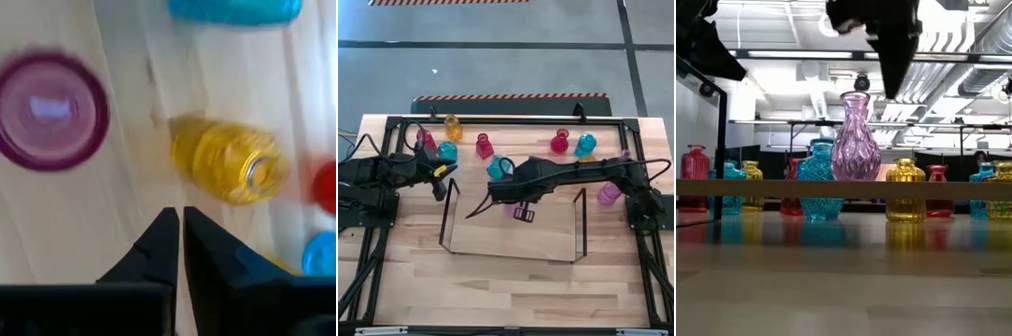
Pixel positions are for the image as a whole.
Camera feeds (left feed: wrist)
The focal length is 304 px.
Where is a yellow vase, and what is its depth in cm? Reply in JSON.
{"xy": [229, 160], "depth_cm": 20.6}
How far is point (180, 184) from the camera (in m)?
0.291
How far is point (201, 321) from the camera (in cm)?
7.9
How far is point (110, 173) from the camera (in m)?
0.220
